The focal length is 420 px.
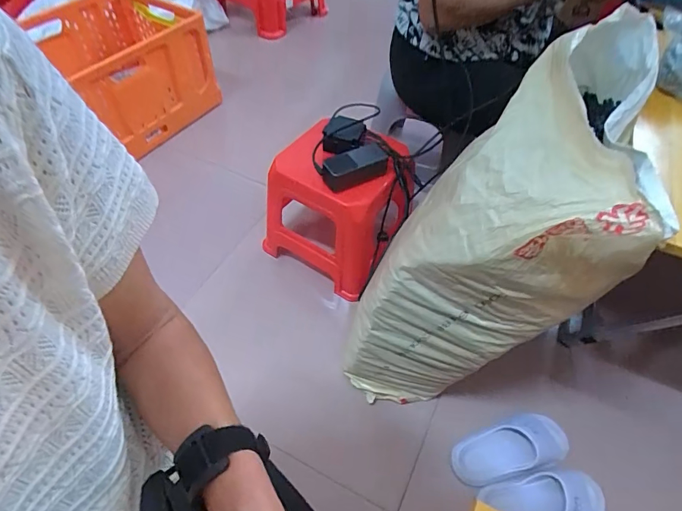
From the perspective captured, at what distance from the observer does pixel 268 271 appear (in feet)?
3.607

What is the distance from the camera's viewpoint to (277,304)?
1.137 metres

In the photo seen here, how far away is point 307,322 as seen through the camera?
1.112 m

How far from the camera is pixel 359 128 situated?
2.944 feet

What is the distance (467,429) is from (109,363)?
72.8cm

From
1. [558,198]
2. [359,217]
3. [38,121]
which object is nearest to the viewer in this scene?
[38,121]

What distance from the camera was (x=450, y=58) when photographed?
98.5cm

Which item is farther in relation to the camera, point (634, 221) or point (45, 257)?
point (634, 221)

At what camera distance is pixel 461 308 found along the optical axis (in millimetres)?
594

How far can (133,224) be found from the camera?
26.6 centimetres

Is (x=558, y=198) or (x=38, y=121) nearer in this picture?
(x=38, y=121)

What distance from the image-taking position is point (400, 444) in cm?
81.5

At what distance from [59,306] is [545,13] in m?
1.158

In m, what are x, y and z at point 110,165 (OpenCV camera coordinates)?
(-0.131, -0.051, 0.240)

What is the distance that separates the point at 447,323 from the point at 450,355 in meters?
0.084

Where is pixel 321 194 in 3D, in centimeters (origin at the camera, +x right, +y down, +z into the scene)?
(-3.8, -12.1, 83.5)

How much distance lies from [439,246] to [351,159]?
0.385 m

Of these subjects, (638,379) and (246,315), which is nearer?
(638,379)

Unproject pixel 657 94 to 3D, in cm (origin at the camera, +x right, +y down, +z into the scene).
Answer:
(53.4, -27.1, 71.2)

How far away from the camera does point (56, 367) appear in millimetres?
220

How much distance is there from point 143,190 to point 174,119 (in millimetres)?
1042

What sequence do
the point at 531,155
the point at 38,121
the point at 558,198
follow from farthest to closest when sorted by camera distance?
the point at 531,155
the point at 558,198
the point at 38,121

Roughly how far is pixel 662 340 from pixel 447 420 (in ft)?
1.935
